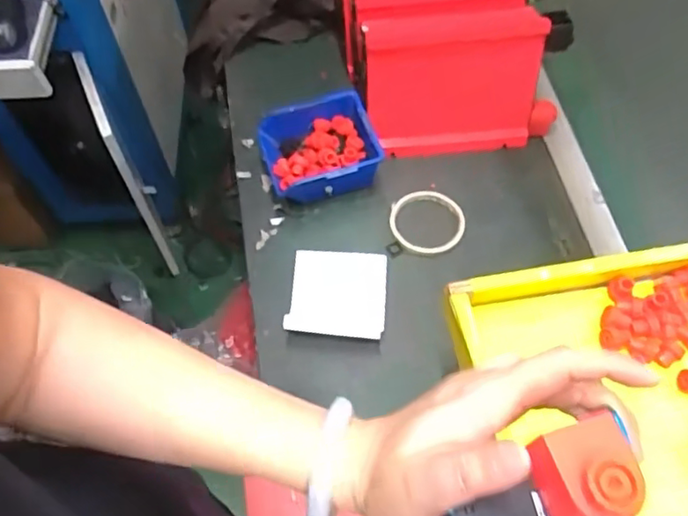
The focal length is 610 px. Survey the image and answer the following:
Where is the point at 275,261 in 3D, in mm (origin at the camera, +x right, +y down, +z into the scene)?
(-79, 5, 706)

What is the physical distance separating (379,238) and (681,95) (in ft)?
2.531

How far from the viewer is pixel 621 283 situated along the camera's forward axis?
0.538 metres

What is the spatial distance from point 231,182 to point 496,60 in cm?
98.3

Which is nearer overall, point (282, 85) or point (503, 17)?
point (503, 17)

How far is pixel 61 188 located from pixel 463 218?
97.8cm

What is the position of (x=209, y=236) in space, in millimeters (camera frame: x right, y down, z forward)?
(-339, -54, 1547)

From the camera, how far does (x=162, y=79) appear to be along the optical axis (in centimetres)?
152.0

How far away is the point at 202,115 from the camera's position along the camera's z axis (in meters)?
1.610

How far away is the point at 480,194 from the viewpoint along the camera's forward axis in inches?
28.91

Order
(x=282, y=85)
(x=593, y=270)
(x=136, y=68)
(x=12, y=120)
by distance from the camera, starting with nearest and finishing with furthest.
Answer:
1. (x=593, y=270)
2. (x=282, y=85)
3. (x=12, y=120)
4. (x=136, y=68)

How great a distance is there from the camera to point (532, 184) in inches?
28.72

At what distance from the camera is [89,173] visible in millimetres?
1238

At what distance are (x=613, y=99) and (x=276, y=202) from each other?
0.762 metres

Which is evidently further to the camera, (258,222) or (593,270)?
(258,222)

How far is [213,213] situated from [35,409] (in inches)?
49.51

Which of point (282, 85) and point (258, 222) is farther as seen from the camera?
point (282, 85)

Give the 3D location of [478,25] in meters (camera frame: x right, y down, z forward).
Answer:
(0.151, -0.261, 0.688)

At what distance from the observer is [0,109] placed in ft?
3.571

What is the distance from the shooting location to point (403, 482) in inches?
10.52

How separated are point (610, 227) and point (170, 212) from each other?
1106 mm

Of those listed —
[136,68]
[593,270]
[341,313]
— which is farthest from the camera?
[136,68]

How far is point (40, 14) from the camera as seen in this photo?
3.005 ft
